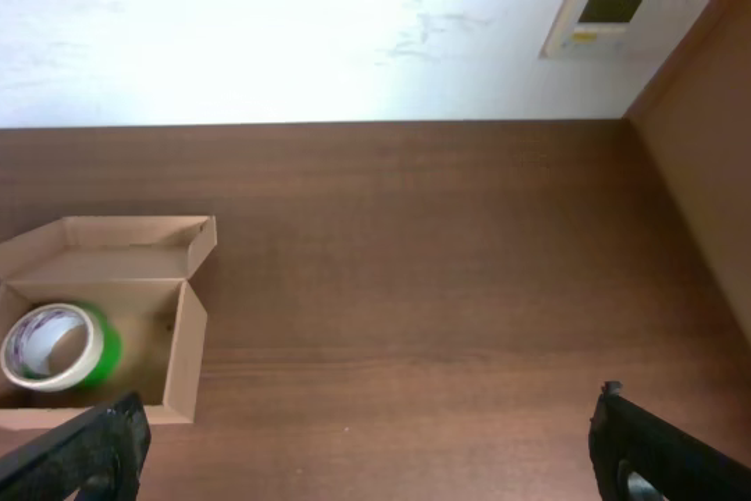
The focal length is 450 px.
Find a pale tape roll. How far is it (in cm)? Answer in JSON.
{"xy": [42, 327], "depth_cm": 50.5}
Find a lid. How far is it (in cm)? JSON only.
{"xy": [88, 248], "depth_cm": 59.5}
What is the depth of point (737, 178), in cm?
63.2
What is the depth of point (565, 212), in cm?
70.9
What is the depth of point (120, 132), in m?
0.717
